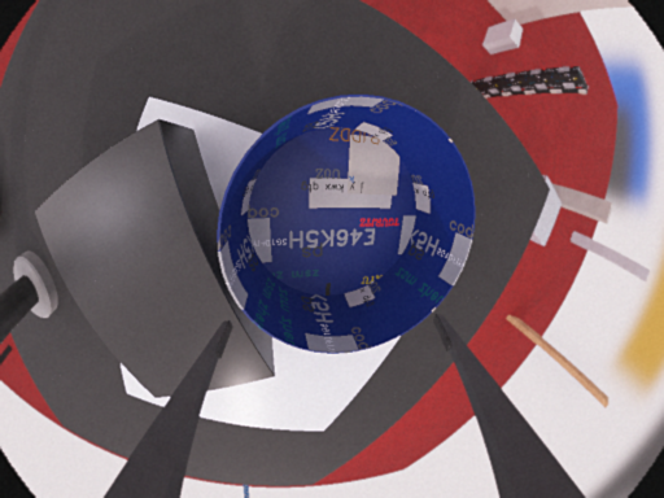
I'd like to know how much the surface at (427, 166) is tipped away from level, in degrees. 81 deg
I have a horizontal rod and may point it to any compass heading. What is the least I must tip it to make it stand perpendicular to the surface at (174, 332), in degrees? 90 deg
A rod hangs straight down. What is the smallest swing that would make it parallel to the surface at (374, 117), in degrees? 8 deg
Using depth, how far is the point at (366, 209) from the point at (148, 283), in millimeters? 183 millimetres
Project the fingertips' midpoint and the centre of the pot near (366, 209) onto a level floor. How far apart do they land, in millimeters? 38 millimetres
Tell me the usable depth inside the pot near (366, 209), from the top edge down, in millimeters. 69 millimetres
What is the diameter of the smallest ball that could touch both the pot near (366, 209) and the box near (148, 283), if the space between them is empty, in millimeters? 8 millimetres
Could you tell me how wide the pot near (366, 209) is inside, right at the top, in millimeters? 176 millimetres
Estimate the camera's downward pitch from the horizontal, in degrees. 64 deg
